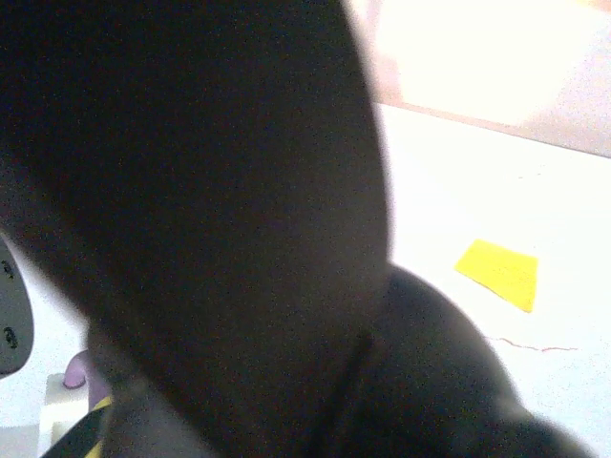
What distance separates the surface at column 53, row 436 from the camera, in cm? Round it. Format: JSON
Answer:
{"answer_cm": 15}
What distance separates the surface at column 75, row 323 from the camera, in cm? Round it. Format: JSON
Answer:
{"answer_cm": 31}
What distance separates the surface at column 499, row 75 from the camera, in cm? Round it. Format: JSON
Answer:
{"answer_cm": 38}
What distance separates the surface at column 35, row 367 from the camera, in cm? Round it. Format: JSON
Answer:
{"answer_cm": 29}
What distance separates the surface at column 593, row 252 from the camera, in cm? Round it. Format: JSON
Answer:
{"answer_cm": 31}
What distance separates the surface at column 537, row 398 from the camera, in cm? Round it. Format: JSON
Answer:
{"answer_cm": 25}
